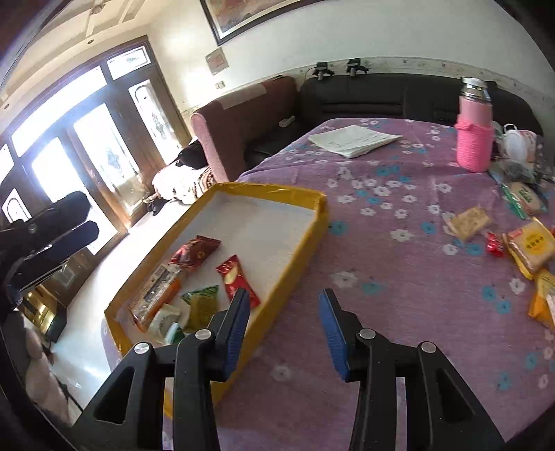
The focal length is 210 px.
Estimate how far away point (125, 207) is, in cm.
233.3
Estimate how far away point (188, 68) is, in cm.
192.8
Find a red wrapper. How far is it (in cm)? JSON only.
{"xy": [238, 279], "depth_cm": 25.1}
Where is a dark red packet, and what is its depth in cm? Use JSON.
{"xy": [196, 252], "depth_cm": 28.1}
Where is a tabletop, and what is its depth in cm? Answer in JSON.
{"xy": [399, 278], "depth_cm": 20.7}
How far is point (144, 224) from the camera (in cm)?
234.8
